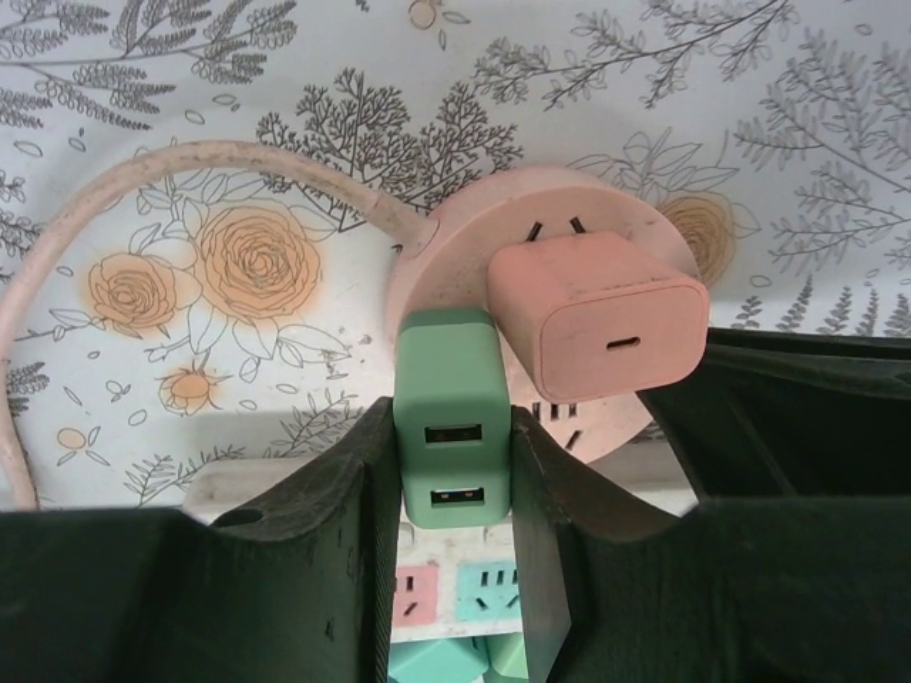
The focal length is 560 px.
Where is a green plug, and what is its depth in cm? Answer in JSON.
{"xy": [450, 401], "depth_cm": 12.2}
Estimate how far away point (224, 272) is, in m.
0.18
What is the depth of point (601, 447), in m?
0.20
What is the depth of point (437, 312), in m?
0.16
